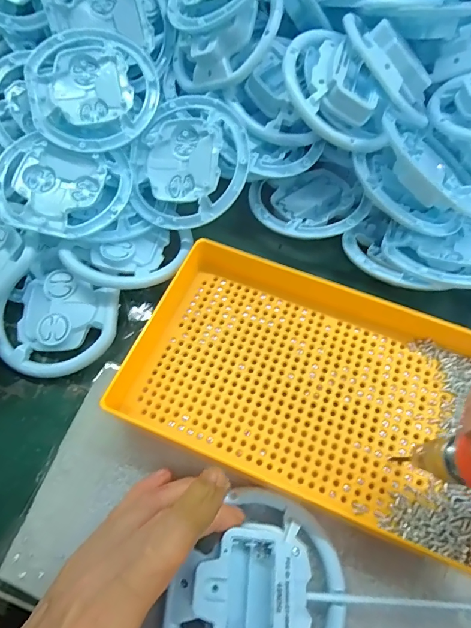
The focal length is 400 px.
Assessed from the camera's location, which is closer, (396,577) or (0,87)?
(396,577)

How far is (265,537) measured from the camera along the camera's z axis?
0.735 feet

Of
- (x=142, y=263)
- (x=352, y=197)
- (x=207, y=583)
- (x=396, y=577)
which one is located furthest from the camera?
(x=352, y=197)

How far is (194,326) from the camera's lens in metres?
0.30

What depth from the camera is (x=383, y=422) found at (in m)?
0.27

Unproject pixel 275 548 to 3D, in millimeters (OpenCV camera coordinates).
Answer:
(22, 129, 218)

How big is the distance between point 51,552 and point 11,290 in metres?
0.19

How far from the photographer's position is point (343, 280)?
0.36 m

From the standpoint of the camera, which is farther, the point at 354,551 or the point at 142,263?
the point at 142,263

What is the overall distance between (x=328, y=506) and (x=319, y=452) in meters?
0.03

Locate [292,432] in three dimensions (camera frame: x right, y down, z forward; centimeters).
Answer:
(3.8, 7.9, 26.4)

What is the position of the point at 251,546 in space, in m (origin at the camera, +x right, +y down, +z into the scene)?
(0.009, 0.130, 0.222)

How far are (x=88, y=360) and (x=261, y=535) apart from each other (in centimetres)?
17.1

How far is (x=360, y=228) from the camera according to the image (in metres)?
0.35

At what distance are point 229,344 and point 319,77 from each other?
0.21 meters

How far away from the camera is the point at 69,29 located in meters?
0.33

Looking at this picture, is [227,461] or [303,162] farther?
[303,162]

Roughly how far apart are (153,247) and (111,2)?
0.709 ft

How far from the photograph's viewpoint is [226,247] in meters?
0.32

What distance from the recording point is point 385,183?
318 millimetres

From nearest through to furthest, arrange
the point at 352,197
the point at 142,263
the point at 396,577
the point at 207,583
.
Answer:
1. the point at 207,583
2. the point at 396,577
3. the point at 142,263
4. the point at 352,197

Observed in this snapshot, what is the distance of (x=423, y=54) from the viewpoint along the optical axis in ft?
1.16

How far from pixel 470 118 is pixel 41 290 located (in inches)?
14.42
